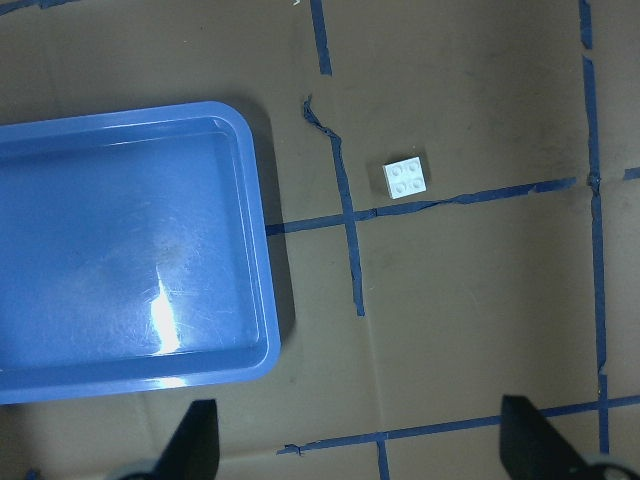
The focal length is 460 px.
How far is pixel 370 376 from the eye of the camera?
48.2 centimetres

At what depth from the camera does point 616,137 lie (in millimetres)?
434

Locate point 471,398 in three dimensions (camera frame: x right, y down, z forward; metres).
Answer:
(0.153, 0.170, 0.486)

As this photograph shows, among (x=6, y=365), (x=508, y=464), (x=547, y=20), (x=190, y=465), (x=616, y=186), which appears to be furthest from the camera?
(x=6, y=365)

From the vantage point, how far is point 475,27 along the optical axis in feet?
1.36

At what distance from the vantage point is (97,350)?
47.9 cm

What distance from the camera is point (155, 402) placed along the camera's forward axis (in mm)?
490

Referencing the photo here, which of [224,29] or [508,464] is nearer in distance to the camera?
[508,464]

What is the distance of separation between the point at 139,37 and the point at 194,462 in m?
0.41

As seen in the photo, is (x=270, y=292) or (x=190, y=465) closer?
(x=190, y=465)

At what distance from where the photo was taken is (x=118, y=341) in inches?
18.76

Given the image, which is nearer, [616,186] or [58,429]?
[616,186]

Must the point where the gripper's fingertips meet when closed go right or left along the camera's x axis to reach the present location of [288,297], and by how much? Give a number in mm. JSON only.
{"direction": "left", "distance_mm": 49}

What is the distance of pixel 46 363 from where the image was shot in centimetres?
48.3

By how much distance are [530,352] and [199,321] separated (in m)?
0.34

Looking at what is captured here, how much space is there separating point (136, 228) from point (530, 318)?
404 millimetres

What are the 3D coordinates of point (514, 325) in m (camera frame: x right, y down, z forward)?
(0.192, 0.090, 0.470)

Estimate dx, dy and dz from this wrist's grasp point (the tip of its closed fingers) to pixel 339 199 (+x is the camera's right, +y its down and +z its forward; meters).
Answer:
(0.002, -0.096, 0.287)

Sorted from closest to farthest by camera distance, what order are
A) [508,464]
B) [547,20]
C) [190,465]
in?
[190,465] → [508,464] → [547,20]

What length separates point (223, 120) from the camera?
1.315 ft

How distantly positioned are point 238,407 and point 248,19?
385 mm

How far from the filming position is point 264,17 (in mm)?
415

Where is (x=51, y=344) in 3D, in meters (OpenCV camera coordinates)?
(-0.285, 0.112, 0.478)

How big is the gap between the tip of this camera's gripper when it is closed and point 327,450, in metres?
0.38

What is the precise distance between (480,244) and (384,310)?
0.378 ft

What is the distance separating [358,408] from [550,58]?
0.39 m

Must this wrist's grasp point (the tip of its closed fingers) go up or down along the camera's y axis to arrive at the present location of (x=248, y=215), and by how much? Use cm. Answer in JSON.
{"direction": "up", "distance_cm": 7.9}
